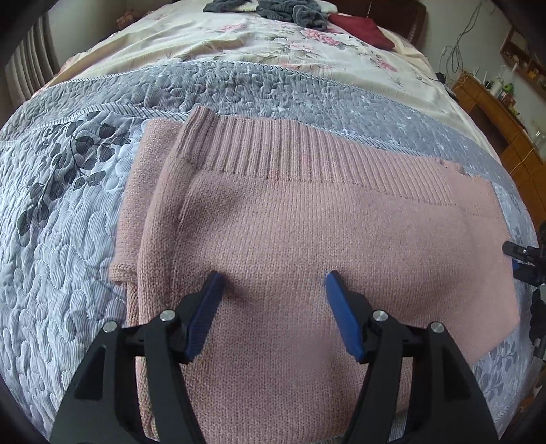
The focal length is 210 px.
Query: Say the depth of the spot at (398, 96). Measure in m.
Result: About 0.343 m from the camera.
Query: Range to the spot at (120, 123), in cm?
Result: Roughly 17.1 cm.
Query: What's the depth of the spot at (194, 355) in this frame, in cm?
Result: Roughly 6.5 cm.
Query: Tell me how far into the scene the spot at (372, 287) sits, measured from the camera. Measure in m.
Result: I'd estimate 0.120 m.
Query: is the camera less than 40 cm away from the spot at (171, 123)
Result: Yes
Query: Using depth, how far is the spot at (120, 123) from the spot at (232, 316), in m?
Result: 0.235 m
